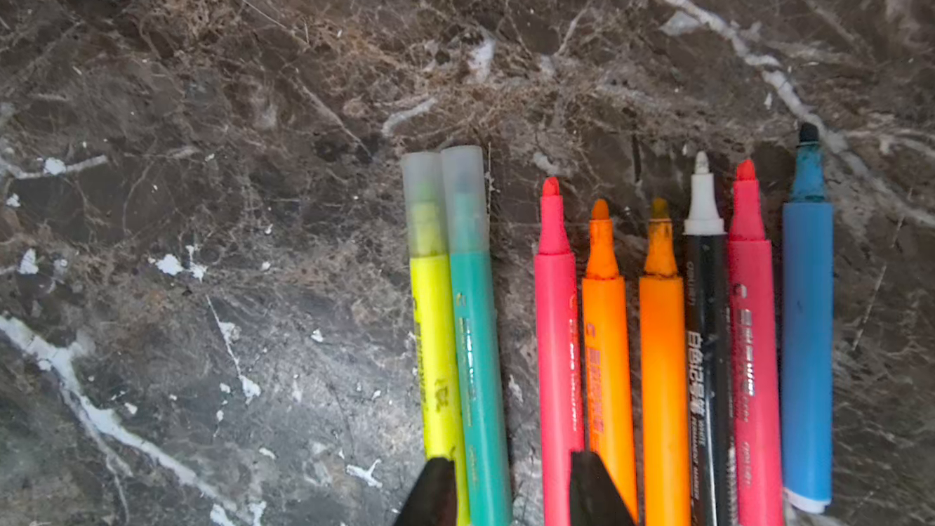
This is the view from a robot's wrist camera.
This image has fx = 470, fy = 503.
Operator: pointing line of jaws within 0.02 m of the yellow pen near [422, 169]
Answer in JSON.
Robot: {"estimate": false}
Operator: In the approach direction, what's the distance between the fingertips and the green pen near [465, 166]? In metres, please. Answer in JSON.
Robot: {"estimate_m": 0.093}
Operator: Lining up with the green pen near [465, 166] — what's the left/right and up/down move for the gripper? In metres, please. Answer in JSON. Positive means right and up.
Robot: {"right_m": -0.018, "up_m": 0.027}
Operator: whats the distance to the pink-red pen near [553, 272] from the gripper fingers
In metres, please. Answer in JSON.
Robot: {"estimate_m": 0.079}
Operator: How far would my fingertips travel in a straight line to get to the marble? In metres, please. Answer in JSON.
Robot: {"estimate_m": 0.210}
